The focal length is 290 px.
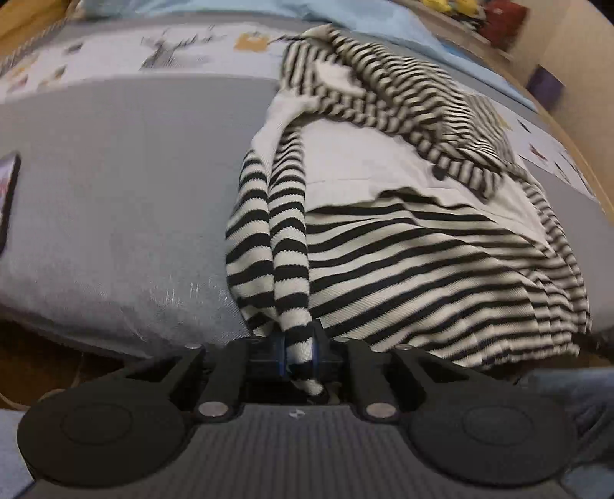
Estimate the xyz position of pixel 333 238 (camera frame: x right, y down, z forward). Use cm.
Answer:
(2.5, -1.3, 20.7)

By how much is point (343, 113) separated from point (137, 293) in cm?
28.1

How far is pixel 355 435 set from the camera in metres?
0.052

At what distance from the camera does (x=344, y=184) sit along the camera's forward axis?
235 millimetres

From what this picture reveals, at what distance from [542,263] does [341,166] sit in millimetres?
263

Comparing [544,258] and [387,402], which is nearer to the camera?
[387,402]

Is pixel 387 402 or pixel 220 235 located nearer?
pixel 387 402

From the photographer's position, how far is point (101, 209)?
204mm

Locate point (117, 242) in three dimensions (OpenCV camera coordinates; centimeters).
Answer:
(-14.4, -1.1, 19.3)

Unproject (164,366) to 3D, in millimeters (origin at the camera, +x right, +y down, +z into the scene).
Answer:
(-43, 35, 78)

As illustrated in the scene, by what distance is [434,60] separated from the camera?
0.679 meters

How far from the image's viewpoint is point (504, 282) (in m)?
0.187

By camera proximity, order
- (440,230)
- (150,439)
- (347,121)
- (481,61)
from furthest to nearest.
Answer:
(481,61) → (347,121) → (440,230) → (150,439)

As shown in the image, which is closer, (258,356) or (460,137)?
(258,356)

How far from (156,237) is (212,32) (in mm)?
532

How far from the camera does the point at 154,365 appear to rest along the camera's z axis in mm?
77

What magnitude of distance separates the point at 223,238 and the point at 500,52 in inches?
75.46

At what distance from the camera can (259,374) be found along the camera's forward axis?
95mm

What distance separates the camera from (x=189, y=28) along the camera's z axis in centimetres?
46.1

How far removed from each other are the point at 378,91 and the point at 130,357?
1.329 feet

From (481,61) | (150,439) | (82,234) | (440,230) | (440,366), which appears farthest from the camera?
(481,61)

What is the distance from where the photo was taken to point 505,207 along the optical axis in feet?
0.995

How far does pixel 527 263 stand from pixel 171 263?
0.353 meters
